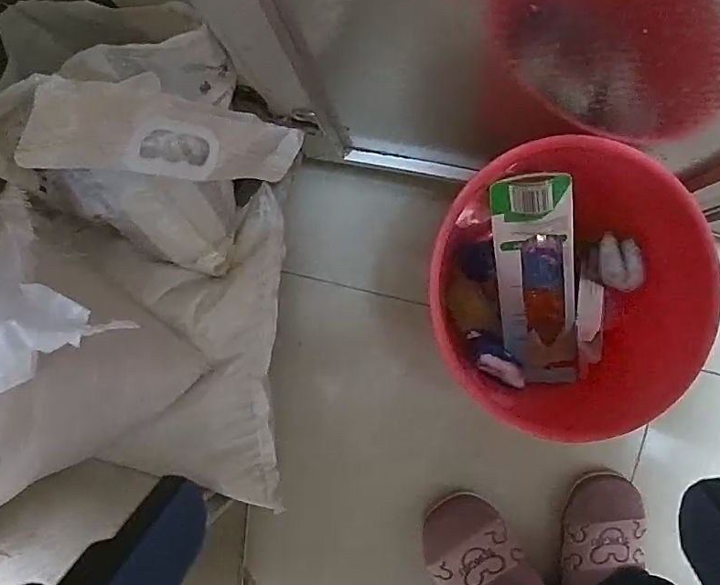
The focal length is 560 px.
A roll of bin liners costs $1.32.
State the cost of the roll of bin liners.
The roll of bin liners costs $1.32.

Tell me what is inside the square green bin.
The bin is round and red, holding packaging and small items.

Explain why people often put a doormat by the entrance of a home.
A doormat lets people wipe their shoes so that less dirt gets inside.

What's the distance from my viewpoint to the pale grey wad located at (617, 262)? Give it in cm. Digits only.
45

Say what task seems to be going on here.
Someone seems to be putting items into a bin or picking them out of it.

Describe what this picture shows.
A round red bin with packaging and other small items in it stands on a tiled floor, with pale sacks and bags to the left and a pair of pinkish slippers below.

